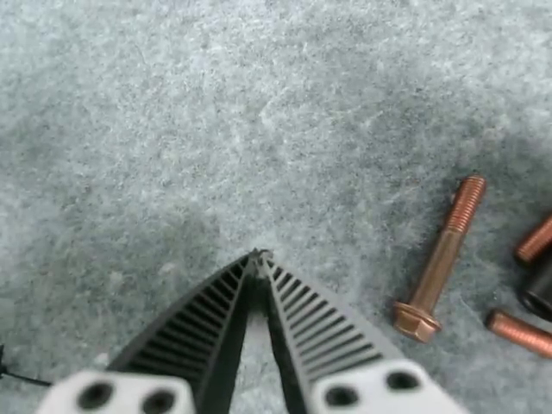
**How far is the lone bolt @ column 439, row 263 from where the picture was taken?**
approx. 6.1 in

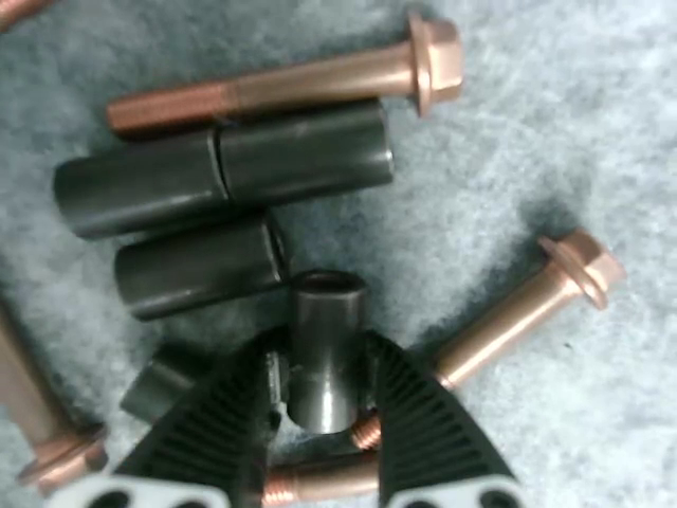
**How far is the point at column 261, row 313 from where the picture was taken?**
approx. 4.5 in

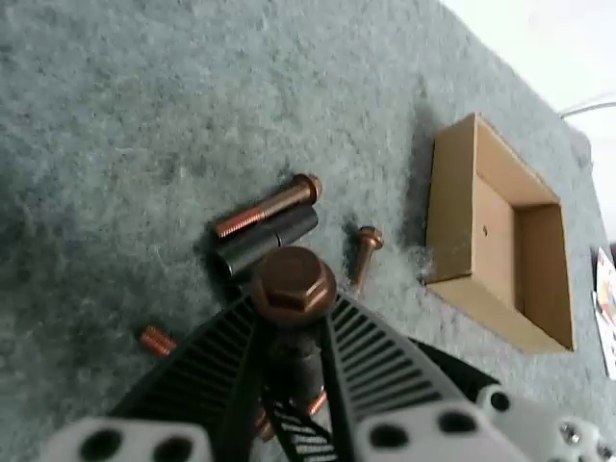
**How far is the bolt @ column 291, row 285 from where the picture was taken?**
approx. 4.3 in

